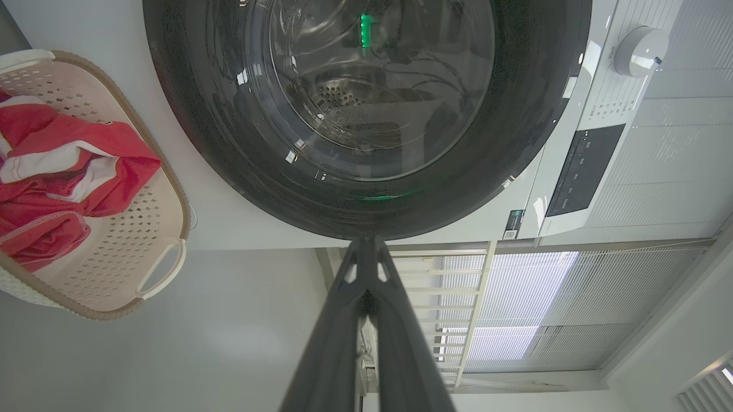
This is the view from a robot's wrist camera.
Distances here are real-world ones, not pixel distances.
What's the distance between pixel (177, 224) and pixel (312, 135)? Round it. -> ~26 cm
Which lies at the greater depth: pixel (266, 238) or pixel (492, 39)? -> Pixel (266, 238)
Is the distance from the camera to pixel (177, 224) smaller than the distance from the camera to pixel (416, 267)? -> Yep
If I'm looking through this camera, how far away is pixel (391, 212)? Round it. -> ~42 cm
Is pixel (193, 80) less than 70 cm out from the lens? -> Yep
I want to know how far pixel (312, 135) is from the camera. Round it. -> ~42 cm
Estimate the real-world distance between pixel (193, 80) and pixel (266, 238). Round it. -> ~28 cm
